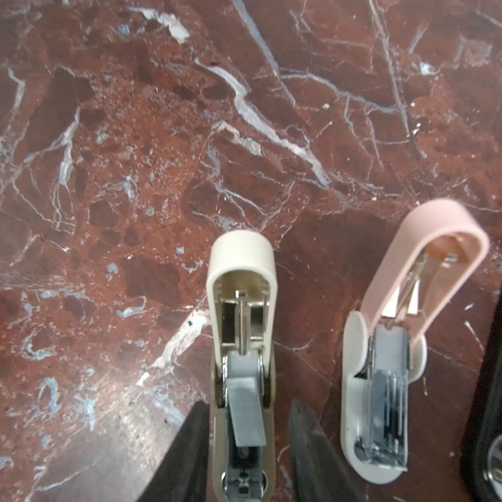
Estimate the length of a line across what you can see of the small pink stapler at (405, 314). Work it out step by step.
True size ≈ 10.9 cm
Edge pixels: (351, 464), (448, 199)
Size in the image = √((448 - 351)² + (464 - 199)²) = 282 px
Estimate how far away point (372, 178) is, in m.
0.173
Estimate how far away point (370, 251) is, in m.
0.159
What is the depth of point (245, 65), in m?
0.199
